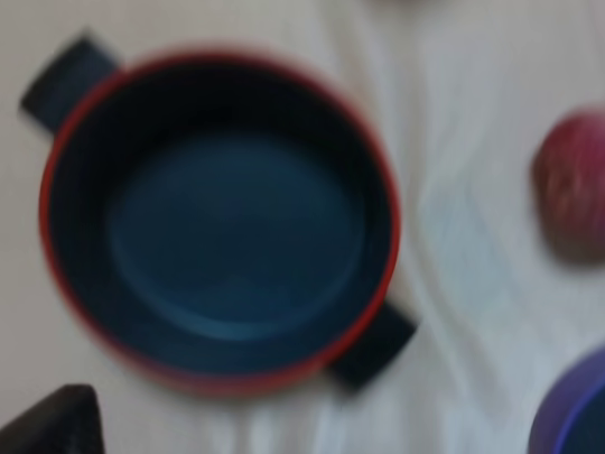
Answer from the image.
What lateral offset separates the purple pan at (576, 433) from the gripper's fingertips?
Right by 12.2 centimeters.
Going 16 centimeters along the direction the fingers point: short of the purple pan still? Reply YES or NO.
YES.
